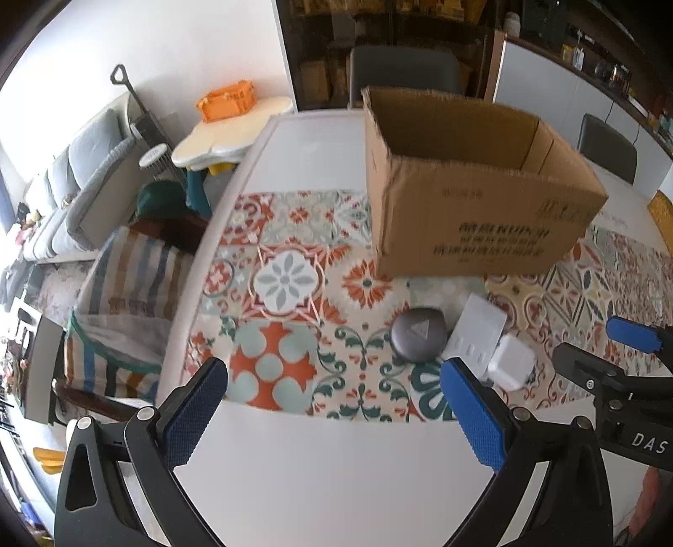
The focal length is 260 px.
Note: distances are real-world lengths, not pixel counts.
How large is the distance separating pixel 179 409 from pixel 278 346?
0.609 feet

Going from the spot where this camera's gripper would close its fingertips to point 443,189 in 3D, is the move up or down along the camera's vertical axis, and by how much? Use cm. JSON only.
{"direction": "up", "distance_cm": 10.1}

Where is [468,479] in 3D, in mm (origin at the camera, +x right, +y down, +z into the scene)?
(128, 183, 169)

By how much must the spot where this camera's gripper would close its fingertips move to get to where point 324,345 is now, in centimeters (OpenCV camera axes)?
(-0.9, 2.4, 11.9)

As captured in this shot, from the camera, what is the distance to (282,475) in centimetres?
19.1

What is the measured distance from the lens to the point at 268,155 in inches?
16.46

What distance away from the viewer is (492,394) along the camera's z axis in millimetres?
74

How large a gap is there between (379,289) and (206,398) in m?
0.215

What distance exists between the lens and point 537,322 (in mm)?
232

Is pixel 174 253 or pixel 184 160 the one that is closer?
pixel 174 253

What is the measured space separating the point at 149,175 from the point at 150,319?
48.29 inches

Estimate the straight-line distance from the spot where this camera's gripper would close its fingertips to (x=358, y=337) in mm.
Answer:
123

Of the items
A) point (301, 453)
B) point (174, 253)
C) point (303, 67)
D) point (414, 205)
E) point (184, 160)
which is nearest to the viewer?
point (414, 205)

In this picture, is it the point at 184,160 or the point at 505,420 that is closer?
the point at 505,420

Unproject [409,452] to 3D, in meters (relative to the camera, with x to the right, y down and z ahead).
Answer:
(0.069, 0.151, 0.192)

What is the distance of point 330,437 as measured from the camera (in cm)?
20.7

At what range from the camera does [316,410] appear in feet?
0.721

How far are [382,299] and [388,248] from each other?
6.2cm

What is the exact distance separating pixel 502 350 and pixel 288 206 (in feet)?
1.033

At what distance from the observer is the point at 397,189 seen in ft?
0.539

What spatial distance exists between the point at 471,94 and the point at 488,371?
1233 millimetres

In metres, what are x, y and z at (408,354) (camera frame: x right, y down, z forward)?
(0.065, 0.060, 0.215)

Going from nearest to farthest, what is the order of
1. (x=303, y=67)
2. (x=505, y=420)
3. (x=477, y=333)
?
1. (x=505, y=420)
2. (x=477, y=333)
3. (x=303, y=67)

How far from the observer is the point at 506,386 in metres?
0.194

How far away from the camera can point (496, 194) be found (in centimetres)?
15.4

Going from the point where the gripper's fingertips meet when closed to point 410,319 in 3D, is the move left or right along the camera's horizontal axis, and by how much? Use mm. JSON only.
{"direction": "right", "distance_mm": 70}
